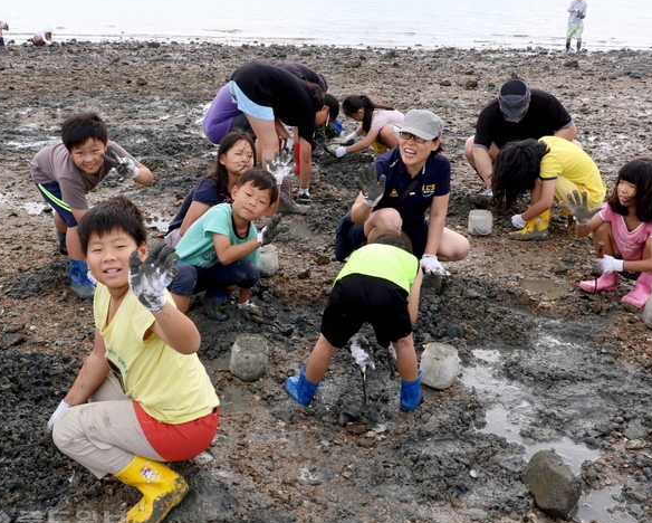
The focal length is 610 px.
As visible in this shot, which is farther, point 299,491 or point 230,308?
point 230,308

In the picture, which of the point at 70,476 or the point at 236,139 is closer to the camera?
the point at 70,476

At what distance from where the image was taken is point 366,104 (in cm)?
588

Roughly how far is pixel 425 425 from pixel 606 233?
2.09 meters

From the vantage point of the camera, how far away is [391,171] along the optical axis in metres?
3.71

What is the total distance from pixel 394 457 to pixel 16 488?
149cm

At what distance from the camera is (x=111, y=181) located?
5.80 m

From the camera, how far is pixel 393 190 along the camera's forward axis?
373 centimetres

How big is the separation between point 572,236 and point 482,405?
2479 mm

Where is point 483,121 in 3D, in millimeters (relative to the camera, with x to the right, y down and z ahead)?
(1375, -1220, 5252)

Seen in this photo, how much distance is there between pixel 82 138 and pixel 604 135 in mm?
6228

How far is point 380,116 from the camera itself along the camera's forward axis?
6.03 meters

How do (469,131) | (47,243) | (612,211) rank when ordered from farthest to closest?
(469,131), (47,243), (612,211)

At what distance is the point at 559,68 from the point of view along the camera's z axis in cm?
1274

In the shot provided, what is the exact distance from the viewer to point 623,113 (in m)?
8.51

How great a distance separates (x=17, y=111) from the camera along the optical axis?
8272 mm

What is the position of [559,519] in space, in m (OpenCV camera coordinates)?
(0.88, 0.97, 2.29)

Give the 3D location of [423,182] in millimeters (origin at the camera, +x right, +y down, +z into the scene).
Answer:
(598, -482, 3698)

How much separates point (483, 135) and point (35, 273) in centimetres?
374

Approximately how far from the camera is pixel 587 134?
24.4 ft

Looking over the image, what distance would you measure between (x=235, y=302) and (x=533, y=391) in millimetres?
1796

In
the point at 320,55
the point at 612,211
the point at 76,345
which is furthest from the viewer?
the point at 320,55

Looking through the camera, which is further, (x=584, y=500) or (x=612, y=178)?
(x=612, y=178)
